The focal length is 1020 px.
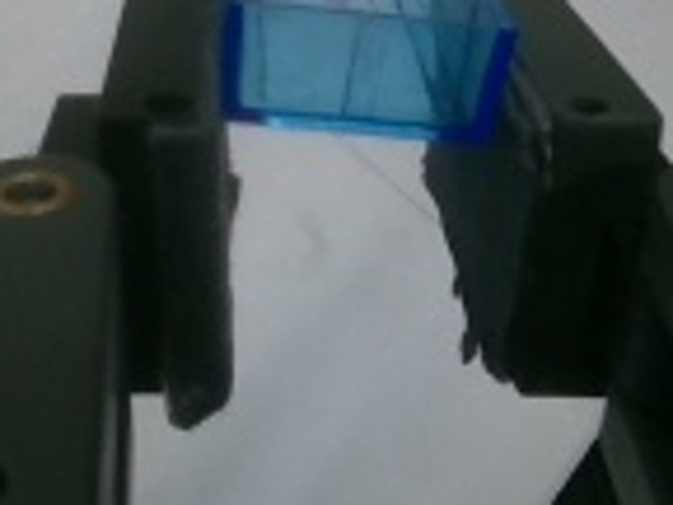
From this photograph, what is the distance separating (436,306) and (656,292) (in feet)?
0.348

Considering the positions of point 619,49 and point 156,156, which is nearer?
point 156,156

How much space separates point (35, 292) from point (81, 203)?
11 millimetres

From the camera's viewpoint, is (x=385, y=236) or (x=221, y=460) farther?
(x=385, y=236)

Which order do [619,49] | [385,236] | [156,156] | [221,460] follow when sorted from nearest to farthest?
[156,156] → [221,460] → [385,236] → [619,49]

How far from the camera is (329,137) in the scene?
0.635 feet

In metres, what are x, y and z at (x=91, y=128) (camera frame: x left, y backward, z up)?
(0.022, -0.088, 0.011)

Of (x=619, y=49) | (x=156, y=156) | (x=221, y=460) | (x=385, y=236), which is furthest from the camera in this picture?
(x=619, y=49)

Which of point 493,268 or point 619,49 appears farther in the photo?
point 619,49

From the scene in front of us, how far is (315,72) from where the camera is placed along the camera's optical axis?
92mm

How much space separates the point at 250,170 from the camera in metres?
0.187

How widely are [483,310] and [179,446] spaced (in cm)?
8.3

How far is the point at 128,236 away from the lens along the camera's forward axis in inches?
3.35

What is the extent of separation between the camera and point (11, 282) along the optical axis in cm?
6.8

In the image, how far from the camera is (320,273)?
184 mm

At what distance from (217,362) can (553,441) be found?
0.106 meters

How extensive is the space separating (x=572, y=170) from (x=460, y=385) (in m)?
0.102

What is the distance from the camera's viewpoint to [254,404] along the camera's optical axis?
0.173 m

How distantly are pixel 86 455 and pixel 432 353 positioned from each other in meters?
0.131

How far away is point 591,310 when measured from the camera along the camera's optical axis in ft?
0.307

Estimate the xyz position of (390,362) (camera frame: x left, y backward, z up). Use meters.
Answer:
(-0.009, -0.181, -0.019)

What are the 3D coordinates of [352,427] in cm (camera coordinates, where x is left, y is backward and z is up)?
(-0.2, -17.6, -2.9)

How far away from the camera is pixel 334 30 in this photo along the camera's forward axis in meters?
0.089
